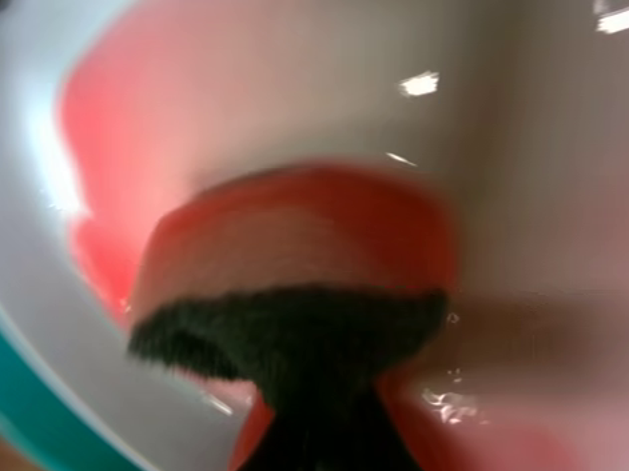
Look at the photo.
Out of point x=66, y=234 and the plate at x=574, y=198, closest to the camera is the plate at x=574, y=198.
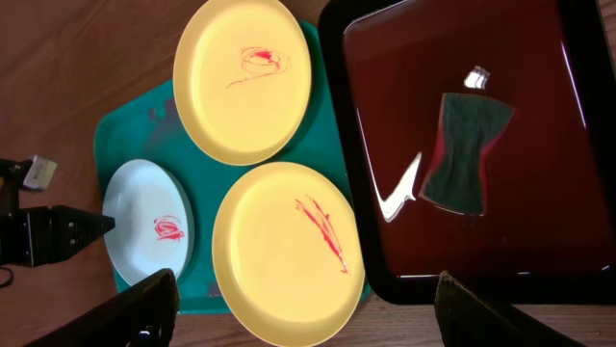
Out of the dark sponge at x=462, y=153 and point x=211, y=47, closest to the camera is the dark sponge at x=462, y=153.
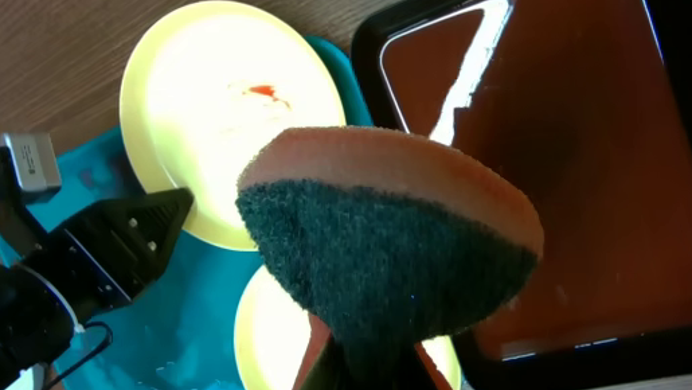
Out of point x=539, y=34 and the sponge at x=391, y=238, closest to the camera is the sponge at x=391, y=238.
